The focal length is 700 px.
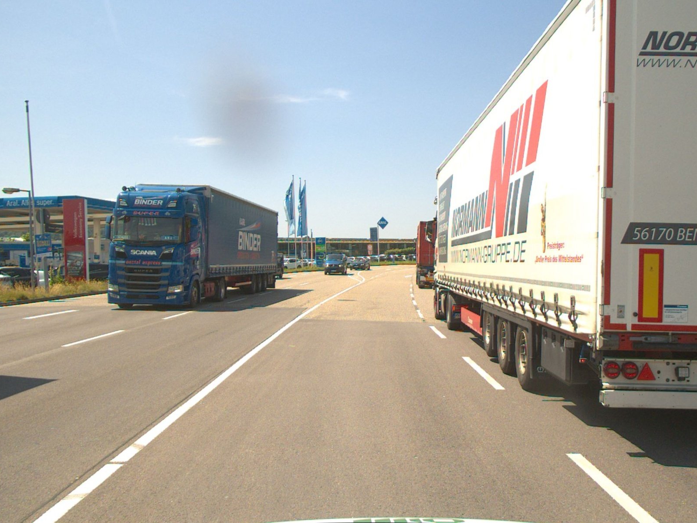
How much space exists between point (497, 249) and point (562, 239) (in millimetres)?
3175

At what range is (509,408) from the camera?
7525mm

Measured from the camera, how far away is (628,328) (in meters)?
5.09

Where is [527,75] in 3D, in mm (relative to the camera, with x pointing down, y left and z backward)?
(-2161, -2183, -8509)

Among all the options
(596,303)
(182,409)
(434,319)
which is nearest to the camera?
(596,303)

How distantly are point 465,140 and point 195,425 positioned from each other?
862 centimetres

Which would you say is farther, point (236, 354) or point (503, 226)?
point (236, 354)

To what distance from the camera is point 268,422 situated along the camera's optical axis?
6.84m

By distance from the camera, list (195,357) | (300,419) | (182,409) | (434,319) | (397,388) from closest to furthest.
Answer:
(300,419) < (182,409) < (397,388) < (195,357) < (434,319)

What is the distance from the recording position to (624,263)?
5.14m

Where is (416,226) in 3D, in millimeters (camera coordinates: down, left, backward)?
(-2341, -4879, -50001)

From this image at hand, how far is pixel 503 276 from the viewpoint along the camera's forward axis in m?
9.61

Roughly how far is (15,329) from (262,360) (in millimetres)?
8028

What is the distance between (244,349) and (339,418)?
236 inches

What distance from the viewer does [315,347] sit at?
42.6ft

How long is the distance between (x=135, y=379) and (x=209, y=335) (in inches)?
222

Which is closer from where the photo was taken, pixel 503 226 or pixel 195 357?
pixel 503 226

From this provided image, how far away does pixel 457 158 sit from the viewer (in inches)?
591

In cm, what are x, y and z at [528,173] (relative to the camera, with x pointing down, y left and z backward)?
(-98, -211, -816)

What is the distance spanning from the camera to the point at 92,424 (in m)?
6.85

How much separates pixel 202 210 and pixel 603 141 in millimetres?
19965

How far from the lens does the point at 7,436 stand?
630 centimetres
